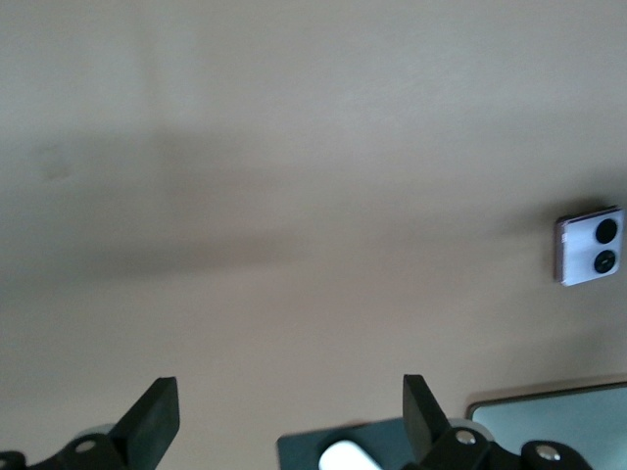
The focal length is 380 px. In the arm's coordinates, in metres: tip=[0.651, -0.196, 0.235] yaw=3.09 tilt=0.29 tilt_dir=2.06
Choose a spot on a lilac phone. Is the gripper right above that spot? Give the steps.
Lilac phone: at (591, 246)
Where the gripper would land: (269, 222)
Gap right in the image ≈ 0.374 m
Gap up in the image ≈ -0.049 m
Image right, in the arm's axes = (cos(yaw), sin(yaw)) = (cos(3.09), sin(3.09)) = (-0.999, 0.052)
Image up, in the arm's axes = (-sin(yaw), cos(yaw)) = (-0.052, -0.999)
Move = gap right × image right + gap up × image up = 0.374 × (-0.999, 0.052) + (-0.049) × (-0.052, -0.999) = (-0.371, 0.068) m
Goal = tip + move = (0.651, -0.196) + (-0.371, 0.068) = (0.280, -0.128) m
Length of the move = √((-0.371)² + 0.068²) = 0.377 m
Lined up (within 0.02 m)? 0.377 ≥ 0.02, so no
